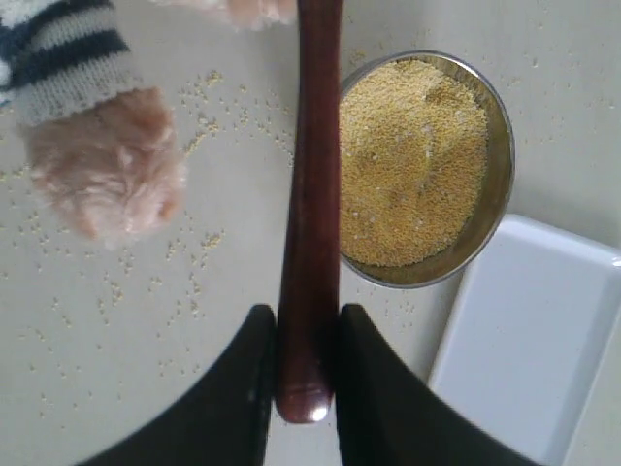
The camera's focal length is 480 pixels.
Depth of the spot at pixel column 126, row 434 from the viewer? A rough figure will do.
about 31 cm

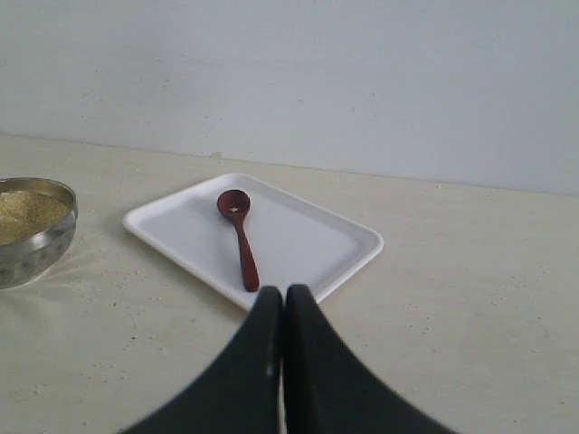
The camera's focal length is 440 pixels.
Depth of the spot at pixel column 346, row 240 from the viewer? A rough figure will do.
about 52 cm

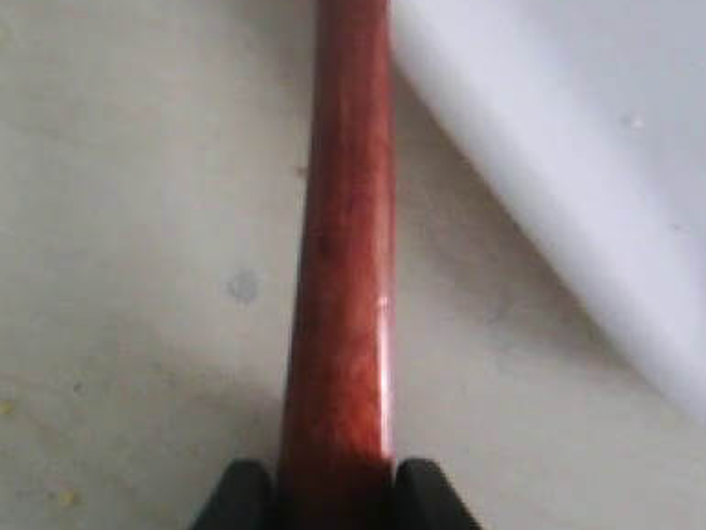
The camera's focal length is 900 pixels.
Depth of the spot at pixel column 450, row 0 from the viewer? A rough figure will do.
about 12 cm

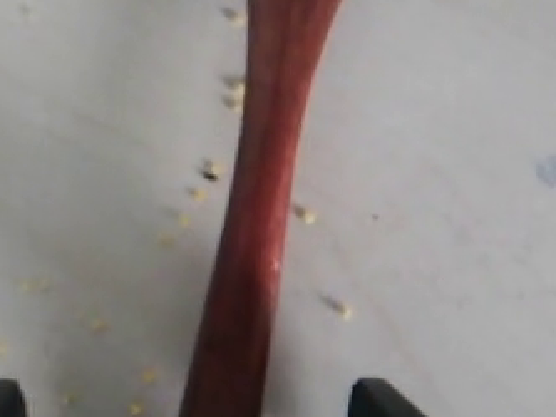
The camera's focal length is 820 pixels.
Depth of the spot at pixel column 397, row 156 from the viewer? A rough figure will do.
about 13 cm

